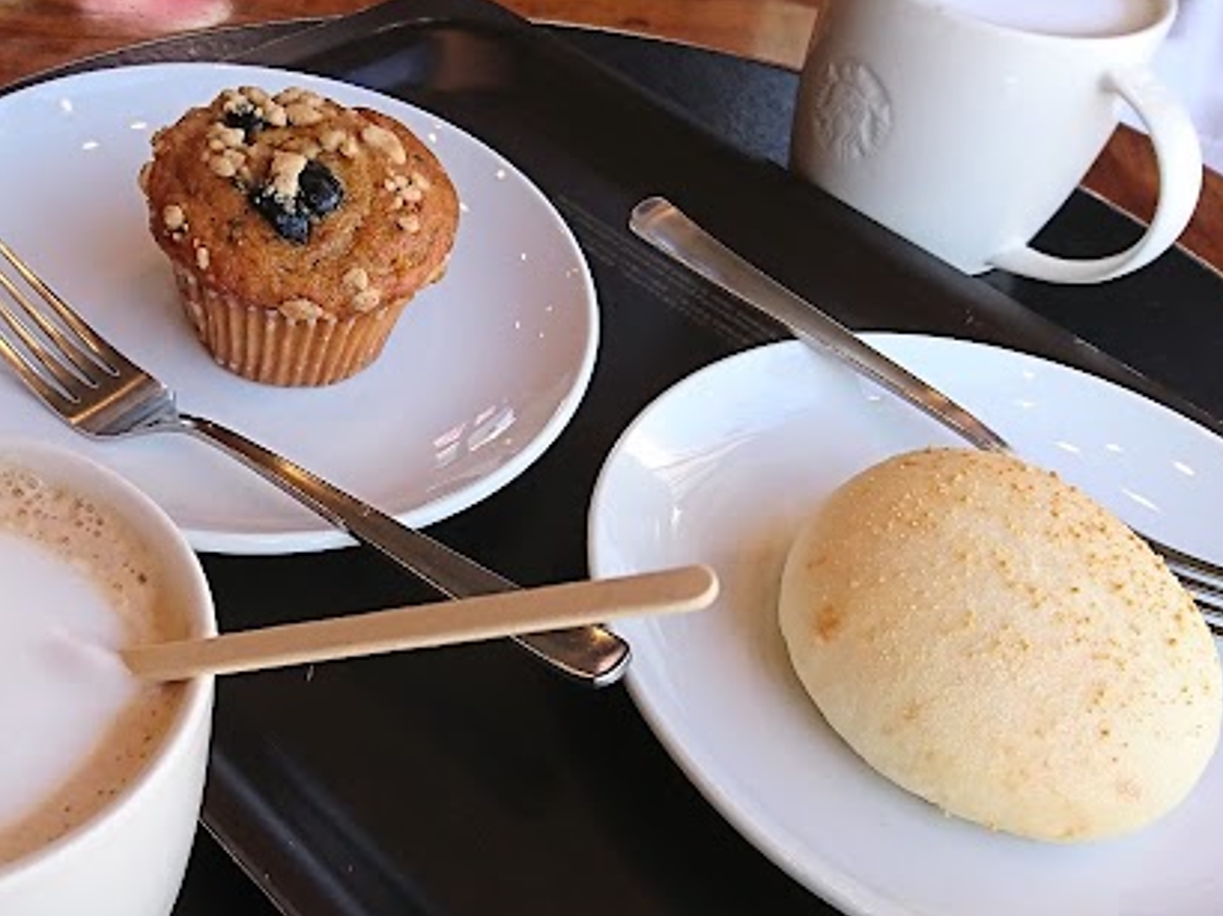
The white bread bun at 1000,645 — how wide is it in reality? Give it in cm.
8.8 centimetres.
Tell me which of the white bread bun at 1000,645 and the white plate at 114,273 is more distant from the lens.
The white plate.
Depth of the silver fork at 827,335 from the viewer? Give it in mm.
558 millimetres.
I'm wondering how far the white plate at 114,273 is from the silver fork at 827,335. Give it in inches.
6.6 inches.
